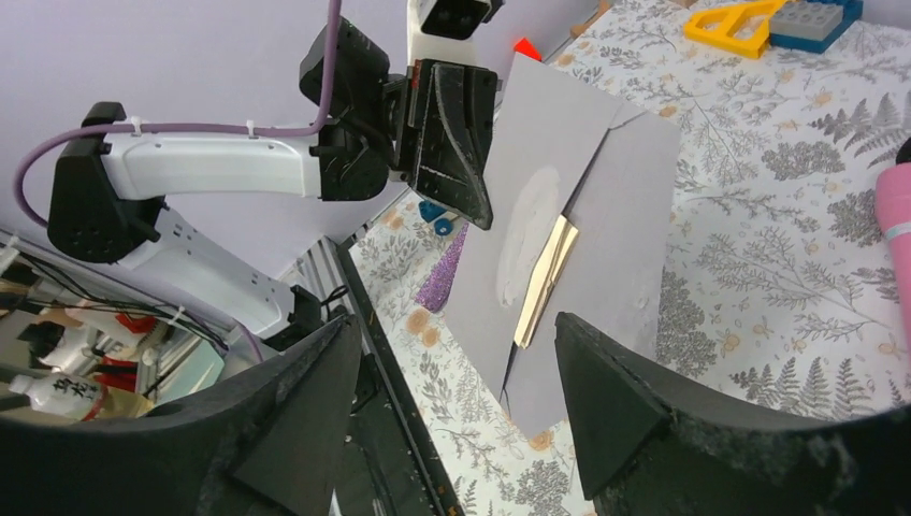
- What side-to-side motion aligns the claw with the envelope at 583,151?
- 6.6 cm to the right
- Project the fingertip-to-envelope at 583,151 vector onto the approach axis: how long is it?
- about 12.2 cm
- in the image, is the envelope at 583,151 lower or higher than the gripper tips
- higher
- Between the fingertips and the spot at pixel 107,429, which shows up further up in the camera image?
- the fingertips
